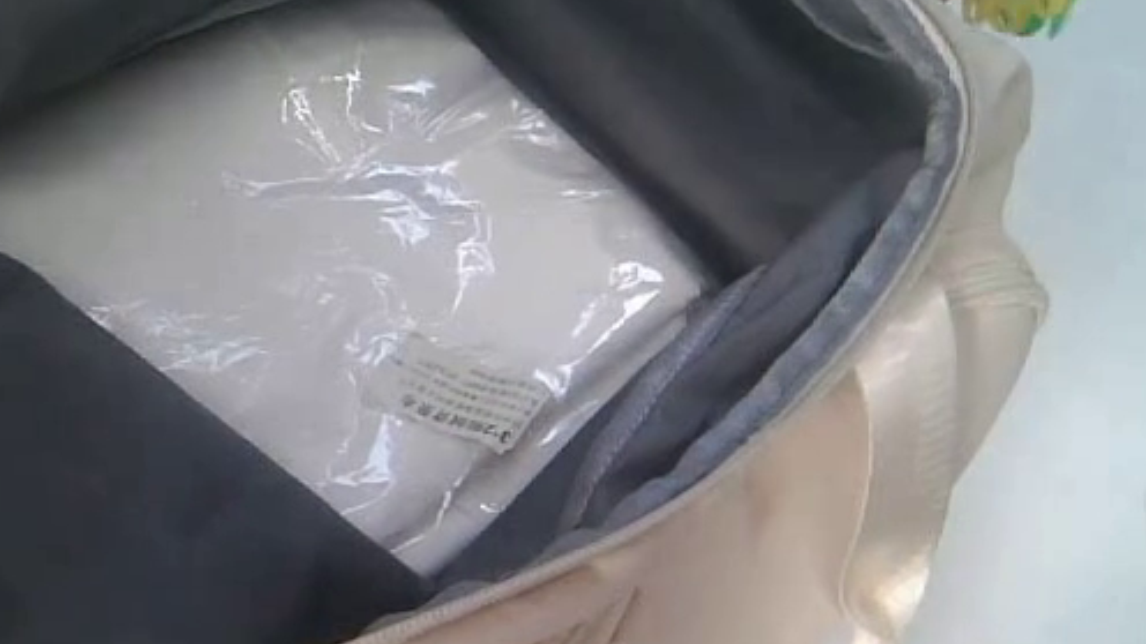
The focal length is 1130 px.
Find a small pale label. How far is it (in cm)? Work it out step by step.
Location: (440, 386)
Edges: (383, 365), (530, 421)
Size in pixels = √((530 − 383)² + (421 − 365)²) = 157 px
Real size ≈ 4.6 cm
Depth = focal length × real size / size in pixels = 1130 × 4.6 / 157 = 33.1 cm
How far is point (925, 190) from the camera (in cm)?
32.0
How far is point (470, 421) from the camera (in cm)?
32.5
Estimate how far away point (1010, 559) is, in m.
0.451
